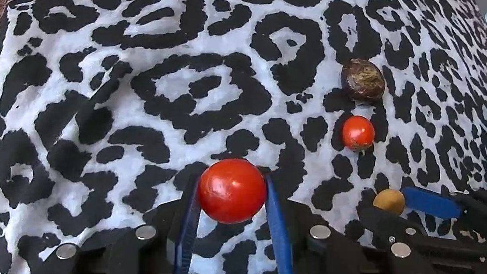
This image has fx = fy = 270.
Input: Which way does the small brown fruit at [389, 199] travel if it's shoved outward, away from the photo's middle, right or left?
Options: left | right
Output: right
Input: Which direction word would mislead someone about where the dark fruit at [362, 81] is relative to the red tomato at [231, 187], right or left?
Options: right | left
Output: left
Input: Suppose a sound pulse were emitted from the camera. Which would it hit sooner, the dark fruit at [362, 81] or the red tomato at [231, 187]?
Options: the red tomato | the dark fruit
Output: the red tomato
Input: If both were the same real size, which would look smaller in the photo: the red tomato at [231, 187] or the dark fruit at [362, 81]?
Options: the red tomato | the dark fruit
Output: the dark fruit
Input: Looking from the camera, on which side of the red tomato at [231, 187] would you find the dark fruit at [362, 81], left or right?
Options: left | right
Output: right
